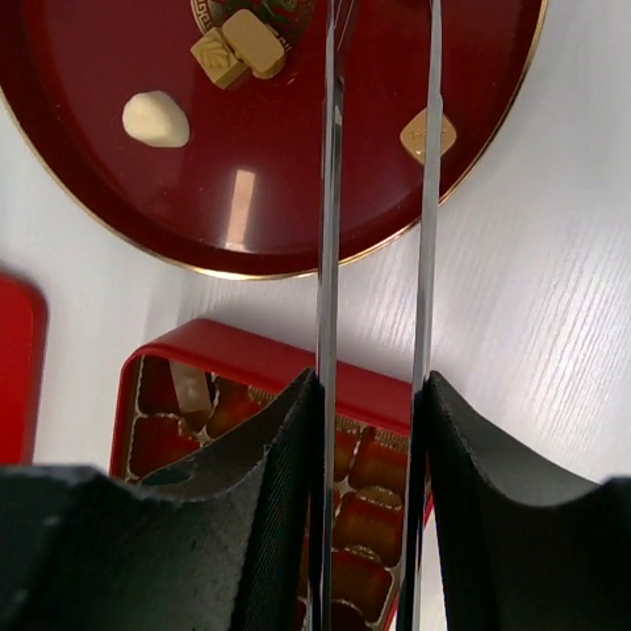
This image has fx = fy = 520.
[request] Compared with the round red plate at pixel (228, 203), is the red lid at pixel (3, 309) further right or left in the photo?
[reply] left
[request] If the round red plate at pixel (228, 203) were slid to the red lid at pixel (3, 309), which way would it move in the image, down or up?
[reply] down
